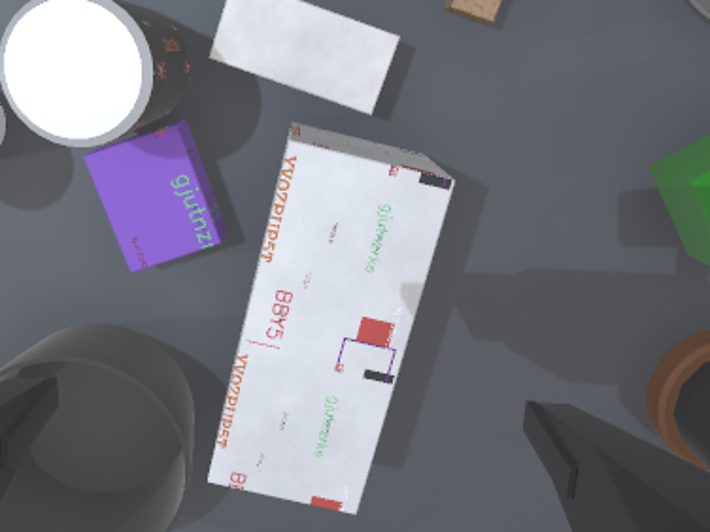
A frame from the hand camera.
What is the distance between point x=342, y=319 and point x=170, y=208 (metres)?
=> Approximately 0.120 m.
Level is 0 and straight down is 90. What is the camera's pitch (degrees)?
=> Approximately 74°.
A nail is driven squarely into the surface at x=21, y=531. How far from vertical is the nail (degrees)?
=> Approximately 85°.
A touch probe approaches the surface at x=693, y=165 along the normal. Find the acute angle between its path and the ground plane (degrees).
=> Approximately 0°.
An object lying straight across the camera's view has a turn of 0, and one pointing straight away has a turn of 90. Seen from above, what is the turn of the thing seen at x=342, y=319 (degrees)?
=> Approximately 75°.
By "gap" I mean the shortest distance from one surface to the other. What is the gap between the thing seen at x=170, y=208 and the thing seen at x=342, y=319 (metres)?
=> Approximately 0.023 m.
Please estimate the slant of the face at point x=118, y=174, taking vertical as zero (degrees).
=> Approximately 90°.
